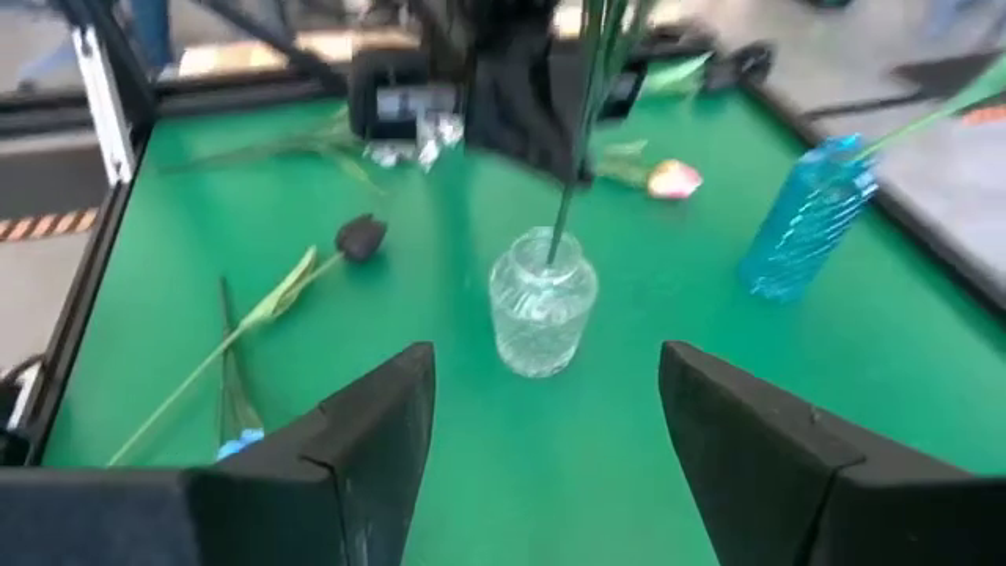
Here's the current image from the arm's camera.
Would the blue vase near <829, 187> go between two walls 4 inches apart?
yes

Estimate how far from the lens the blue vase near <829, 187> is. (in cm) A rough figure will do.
about 36 centimeters

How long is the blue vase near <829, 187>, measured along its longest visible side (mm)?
about 138 millimeters

